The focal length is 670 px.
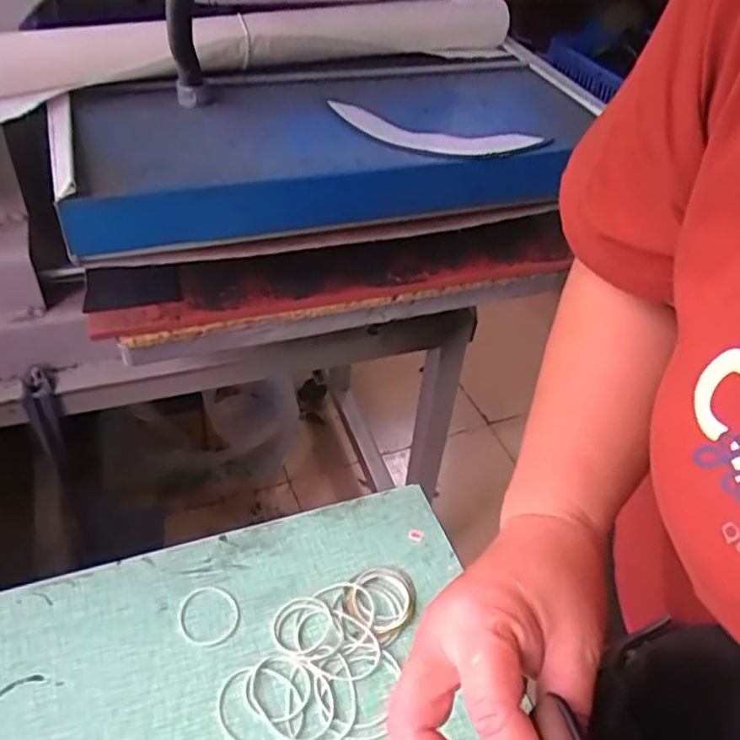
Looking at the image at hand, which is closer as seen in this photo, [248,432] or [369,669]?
[369,669]

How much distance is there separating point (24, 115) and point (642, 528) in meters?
0.55

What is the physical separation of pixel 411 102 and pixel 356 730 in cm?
52.3

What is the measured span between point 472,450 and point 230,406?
60.9cm

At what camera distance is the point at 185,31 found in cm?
55.4

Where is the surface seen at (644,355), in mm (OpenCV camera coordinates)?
(144, -8, 351)

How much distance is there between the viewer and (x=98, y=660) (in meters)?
0.43

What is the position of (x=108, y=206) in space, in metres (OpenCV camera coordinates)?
(-0.178, -0.111, 0.455)

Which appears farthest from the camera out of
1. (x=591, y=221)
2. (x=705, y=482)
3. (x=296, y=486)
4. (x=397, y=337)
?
(x=296, y=486)

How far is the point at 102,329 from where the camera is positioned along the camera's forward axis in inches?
21.68

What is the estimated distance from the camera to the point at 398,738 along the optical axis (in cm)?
27.0

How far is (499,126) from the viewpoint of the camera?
0.59m

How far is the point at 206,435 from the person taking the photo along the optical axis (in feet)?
4.54

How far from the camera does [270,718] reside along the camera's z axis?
1.374ft

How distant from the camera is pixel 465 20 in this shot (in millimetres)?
733

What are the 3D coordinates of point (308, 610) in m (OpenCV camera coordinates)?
(-0.043, 0.169, 0.470)

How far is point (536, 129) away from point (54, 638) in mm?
544

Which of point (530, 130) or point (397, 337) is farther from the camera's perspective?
point (397, 337)

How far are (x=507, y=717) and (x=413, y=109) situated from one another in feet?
1.72

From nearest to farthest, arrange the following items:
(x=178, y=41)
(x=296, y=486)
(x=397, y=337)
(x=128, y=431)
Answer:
(x=178, y=41) < (x=397, y=337) < (x=128, y=431) < (x=296, y=486)

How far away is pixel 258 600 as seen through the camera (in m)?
0.47

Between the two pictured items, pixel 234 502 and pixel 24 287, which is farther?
pixel 234 502

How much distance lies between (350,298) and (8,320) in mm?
352
